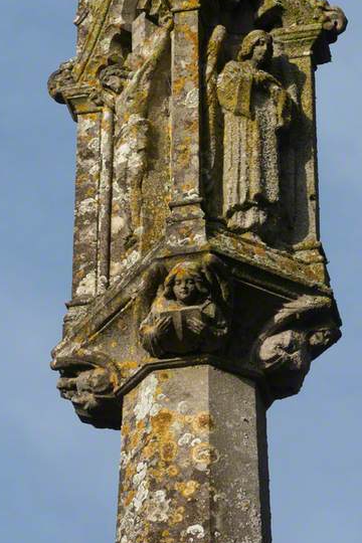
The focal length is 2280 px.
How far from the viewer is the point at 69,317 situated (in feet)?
30.0

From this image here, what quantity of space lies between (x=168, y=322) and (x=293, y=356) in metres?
0.51

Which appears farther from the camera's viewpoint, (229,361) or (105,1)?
(105,1)

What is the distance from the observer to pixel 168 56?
9.63 m

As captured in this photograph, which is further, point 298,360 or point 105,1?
point 105,1

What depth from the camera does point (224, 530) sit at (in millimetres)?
8028

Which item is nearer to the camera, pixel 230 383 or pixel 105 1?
pixel 230 383

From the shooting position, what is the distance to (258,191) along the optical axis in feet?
29.3

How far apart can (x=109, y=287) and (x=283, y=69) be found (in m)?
1.32

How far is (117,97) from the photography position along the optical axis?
32.2 ft

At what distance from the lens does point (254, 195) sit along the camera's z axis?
8917 mm

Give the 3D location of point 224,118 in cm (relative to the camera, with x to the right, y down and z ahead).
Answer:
(18, -62, 924)

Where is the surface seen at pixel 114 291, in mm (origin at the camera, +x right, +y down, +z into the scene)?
(-261, 76, 8897)

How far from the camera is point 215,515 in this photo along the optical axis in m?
8.06

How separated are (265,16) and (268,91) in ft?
1.85

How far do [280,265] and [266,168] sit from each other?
1.57 ft

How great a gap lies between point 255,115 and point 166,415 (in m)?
1.49

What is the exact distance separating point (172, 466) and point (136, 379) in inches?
20.2

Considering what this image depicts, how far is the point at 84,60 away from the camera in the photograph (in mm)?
10088

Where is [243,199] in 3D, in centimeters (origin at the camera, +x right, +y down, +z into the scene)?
(25, -28, 892)

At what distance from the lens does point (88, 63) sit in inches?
396
